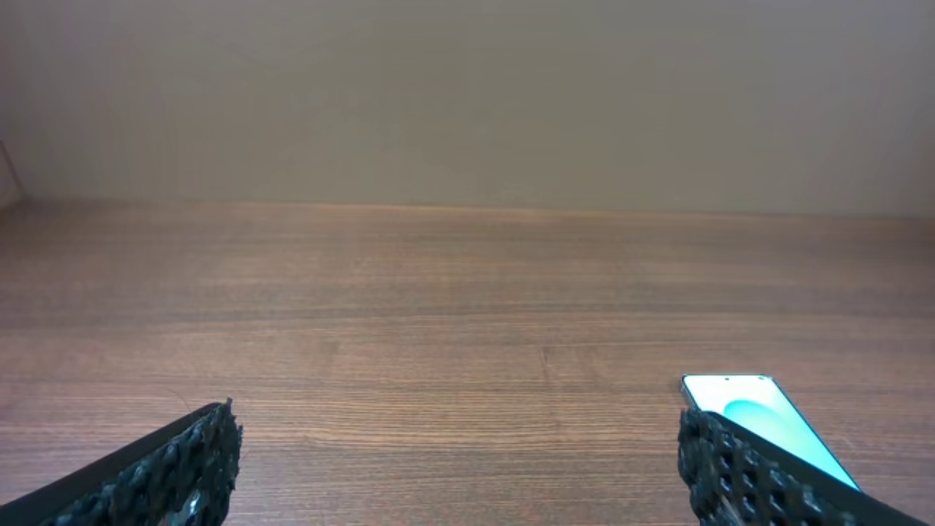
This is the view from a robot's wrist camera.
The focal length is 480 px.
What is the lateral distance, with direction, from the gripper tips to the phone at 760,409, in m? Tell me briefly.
The side-to-side move that centers the gripper on the phone at 760,409 is 0.202 m right.
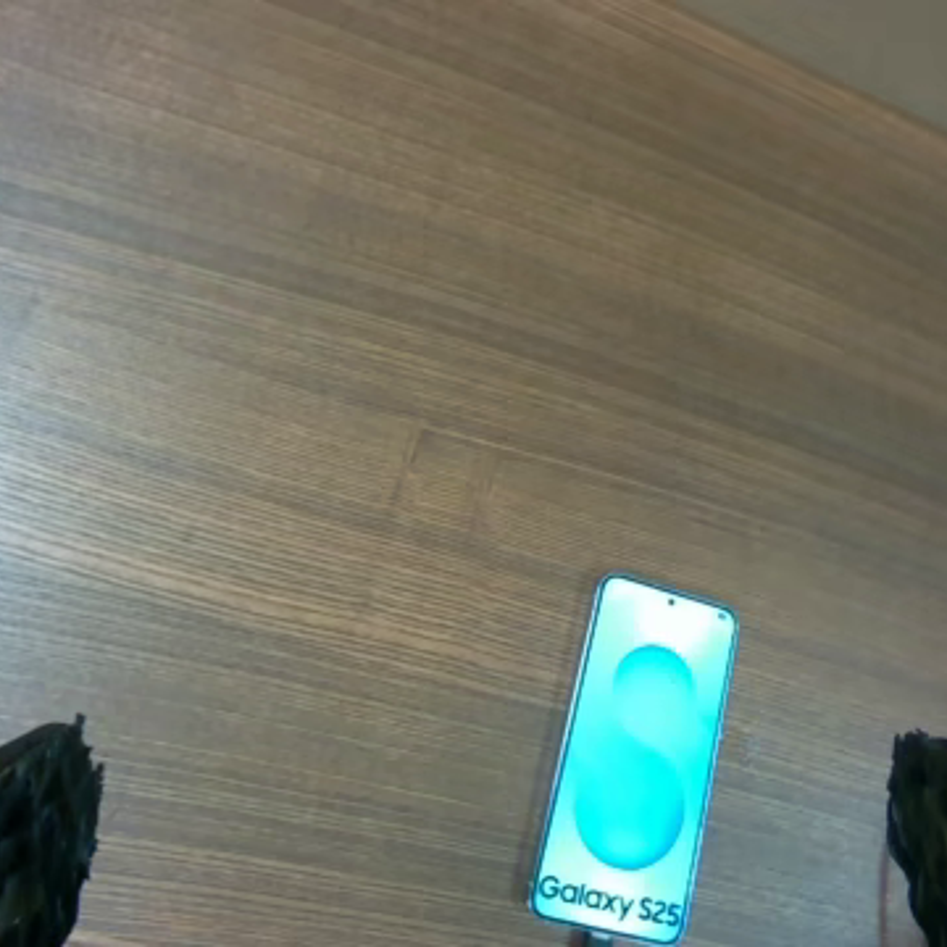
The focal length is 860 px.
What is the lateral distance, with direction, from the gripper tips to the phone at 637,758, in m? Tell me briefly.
The side-to-side move that centers the gripper on the phone at 637,758 is 0.056 m right.
